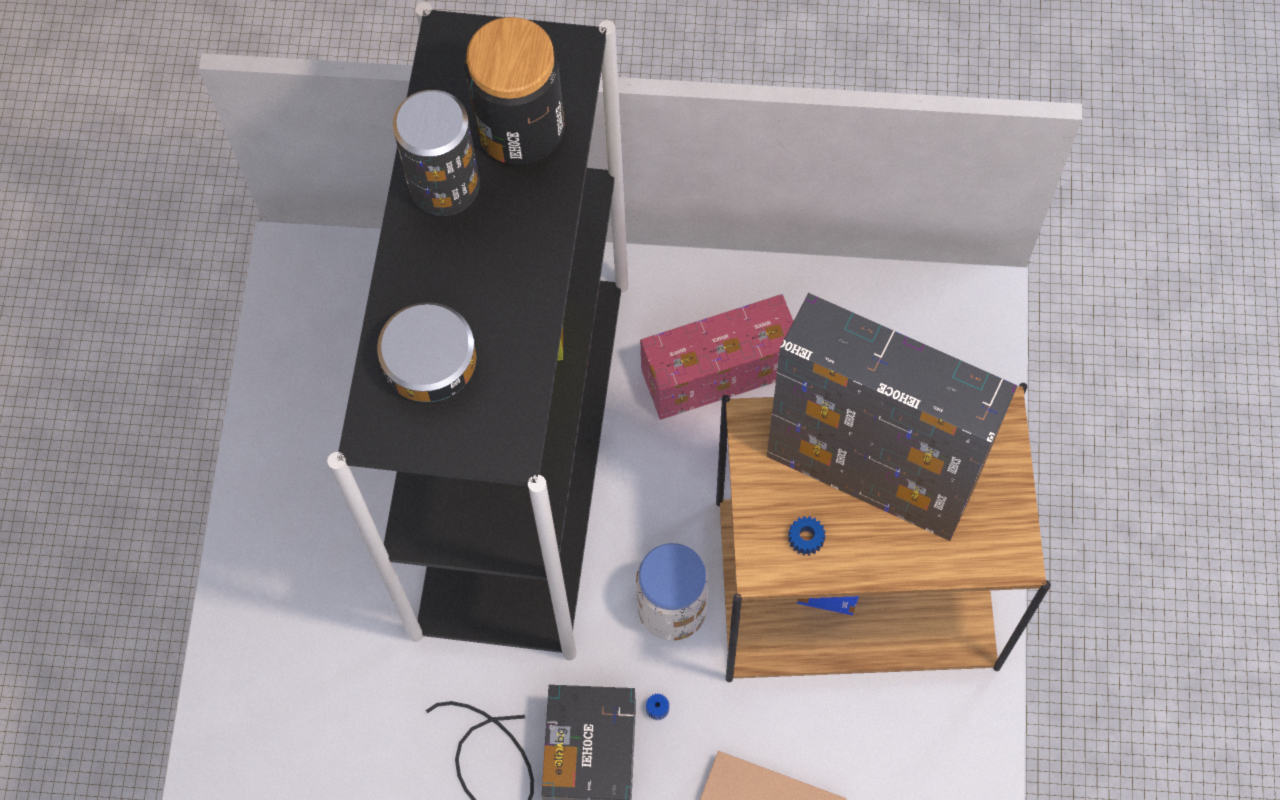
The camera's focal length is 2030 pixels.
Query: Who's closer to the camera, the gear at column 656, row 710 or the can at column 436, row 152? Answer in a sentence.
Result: I'd say the can.
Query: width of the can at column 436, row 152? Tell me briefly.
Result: The can at column 436, row 152: about 0.2 ft.
